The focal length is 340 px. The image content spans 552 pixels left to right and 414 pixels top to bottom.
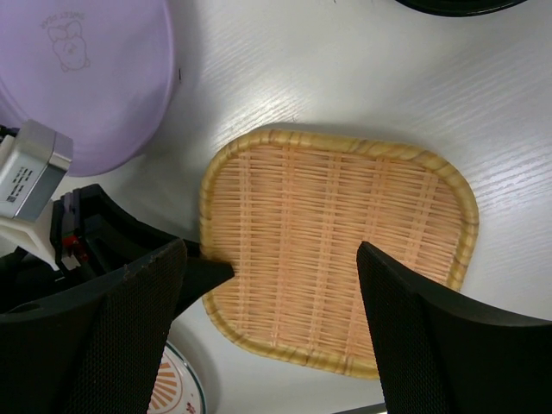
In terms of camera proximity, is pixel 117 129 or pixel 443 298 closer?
pixel 443 298

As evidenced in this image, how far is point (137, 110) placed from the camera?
26.4cm

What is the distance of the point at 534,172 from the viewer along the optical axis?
0.223 m

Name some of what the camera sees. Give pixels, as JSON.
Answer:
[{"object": "black round dish", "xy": [456, 4]}]

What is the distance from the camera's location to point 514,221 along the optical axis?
0.236 meters

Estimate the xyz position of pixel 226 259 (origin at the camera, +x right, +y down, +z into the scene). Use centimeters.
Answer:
(-4.8, 4.6, 28.5)

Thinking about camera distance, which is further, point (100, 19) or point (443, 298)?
point (100, 19)

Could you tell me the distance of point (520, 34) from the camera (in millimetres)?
199

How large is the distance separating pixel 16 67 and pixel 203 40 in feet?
0.535

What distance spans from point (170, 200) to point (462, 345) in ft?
0.868

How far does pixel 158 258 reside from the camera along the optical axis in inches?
4.69

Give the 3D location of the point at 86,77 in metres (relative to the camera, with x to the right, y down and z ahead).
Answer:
(-0.155, -0.100, 0.263)

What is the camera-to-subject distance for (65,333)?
0.068 m

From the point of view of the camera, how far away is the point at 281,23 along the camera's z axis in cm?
22.4

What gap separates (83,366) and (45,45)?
28.4 centimetres

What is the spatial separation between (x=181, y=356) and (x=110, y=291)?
0.271 meters

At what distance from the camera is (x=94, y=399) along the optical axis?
0.080 m

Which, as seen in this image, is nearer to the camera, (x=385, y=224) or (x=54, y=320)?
(x=54, y=320)
